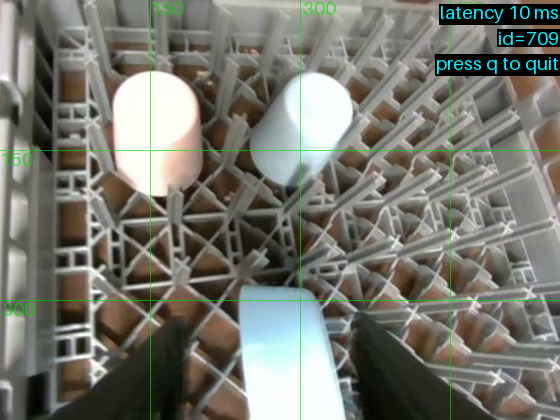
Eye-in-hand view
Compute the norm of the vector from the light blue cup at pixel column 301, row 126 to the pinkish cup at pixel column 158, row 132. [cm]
11.0 cm
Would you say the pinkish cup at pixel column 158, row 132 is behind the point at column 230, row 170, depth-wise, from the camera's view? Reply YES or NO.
NO
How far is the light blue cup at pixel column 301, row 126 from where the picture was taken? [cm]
29.8 cm
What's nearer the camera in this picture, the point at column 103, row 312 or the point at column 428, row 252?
the point at column 103, row 312
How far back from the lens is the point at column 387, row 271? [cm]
36.6 cm
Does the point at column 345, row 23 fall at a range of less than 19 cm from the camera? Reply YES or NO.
NO
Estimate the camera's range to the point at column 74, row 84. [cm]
34.1 cm
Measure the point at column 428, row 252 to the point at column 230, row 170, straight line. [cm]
21.1 cm
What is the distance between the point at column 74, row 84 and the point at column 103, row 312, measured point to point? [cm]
21.0 cm
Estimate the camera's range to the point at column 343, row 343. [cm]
32.5 cm
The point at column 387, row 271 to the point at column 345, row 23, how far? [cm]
25.3 cm
